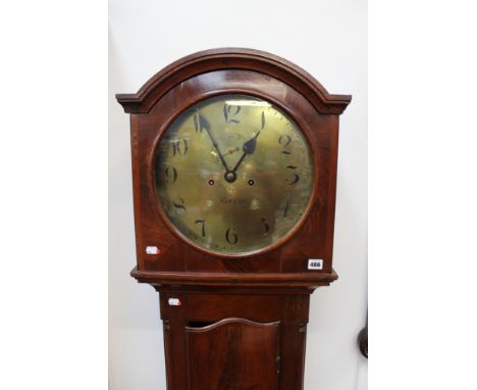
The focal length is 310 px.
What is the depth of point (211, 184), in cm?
64.6
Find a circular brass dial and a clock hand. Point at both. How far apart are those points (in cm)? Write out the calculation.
Circular brass dial: pixel (233, 174), depth ≈ 64.1 cm
Clock hand: pixel (212, 139), depth ≈ 64.2 cm
Difference across the image ≈ 8.3 cm
Depth difference = 64.2 - 64.1 = 0.1 cm
Straight-line distance = sqrt(difference across the image^2 + depth difference^2) = sqrt(8.3^2 + 0.1^2) = 8.3 cm
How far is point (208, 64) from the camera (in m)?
0.611
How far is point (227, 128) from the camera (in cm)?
64.1
